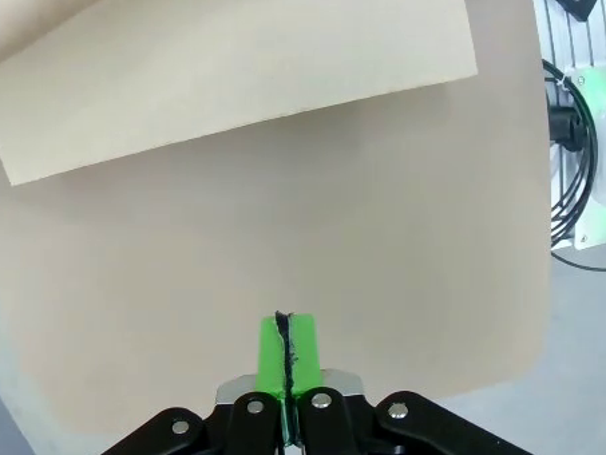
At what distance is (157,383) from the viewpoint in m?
0.50

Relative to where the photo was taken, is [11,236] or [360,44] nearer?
[360,44]

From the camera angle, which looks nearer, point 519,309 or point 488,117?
point 488,117

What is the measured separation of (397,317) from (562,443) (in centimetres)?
146.3

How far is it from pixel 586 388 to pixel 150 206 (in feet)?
4.98

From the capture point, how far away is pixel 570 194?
533mm

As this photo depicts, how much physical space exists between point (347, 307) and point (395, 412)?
356mm

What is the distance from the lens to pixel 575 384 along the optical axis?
133.6 centimetres

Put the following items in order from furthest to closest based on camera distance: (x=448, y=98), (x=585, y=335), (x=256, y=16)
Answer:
(x=585, y=335) → (x=448, y=98) → (x=256, y=16)

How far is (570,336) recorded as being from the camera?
4.144ft

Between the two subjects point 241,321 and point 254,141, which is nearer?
point 254,141

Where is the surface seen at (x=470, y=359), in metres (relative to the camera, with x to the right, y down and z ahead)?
(0.182, 0.142, 0.492)

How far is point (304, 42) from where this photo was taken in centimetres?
27.4

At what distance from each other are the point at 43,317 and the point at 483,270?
46.3 centimetres

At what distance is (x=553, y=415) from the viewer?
1.38m

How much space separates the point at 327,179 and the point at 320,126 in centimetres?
4.7

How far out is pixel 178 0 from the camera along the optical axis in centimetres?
26.5

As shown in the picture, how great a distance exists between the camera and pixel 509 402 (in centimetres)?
134.9

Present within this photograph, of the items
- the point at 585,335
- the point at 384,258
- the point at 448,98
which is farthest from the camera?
the point at 585,335

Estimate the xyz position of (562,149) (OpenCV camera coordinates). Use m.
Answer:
(0.318, -0.091, 0.527)

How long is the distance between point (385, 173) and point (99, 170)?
25.6 cm

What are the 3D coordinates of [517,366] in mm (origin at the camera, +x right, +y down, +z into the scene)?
(244, 156, 498)

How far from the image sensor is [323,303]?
1.517 feet
